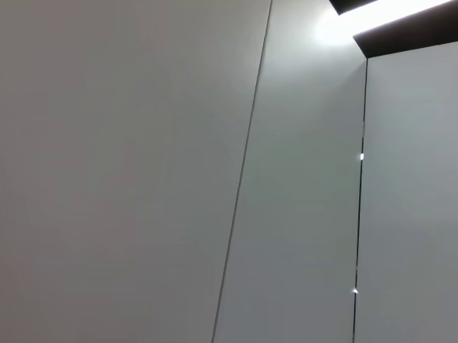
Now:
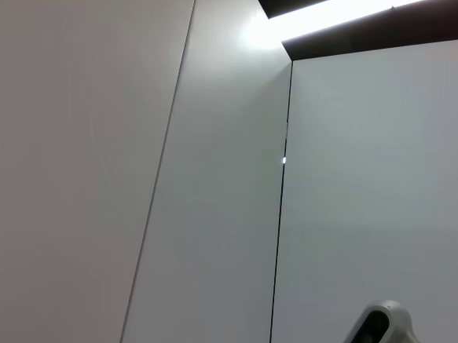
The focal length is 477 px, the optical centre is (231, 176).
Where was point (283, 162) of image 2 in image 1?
[361, 159]
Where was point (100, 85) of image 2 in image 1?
[188, 95]
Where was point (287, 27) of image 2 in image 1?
[359, 21]
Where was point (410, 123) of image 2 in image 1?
out of view
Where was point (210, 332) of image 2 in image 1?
[293, 325]
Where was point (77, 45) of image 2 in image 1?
[168, 61]
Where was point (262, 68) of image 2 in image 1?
[337, 67]
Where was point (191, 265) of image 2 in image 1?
[273, 261]
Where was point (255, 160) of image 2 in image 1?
[332, 159]
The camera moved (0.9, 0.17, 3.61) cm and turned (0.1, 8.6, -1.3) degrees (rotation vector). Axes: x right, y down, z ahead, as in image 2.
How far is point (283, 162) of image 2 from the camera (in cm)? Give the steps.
In image 1: (361, 159)
Lens distortion: small
Without the rotation = (361, 159) rotated by (-0.1, -8.6, 1.3) degrees = (287, 162)
Shift in x = 287 − 283 = 4 px, too small to triangulate
Estimated depth ≈ 107.1 cm
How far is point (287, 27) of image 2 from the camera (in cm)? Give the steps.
In image 1: (359, 21)
Lens distortion: small
Without the rotation = (359, 21) rotated by (-0.1, -8.6, 1.3) degrees = (288, 28)
Shift in x = 288 − 287 = 1 px, too small to triangulate
Estimated depth ≈ 296.6 cm
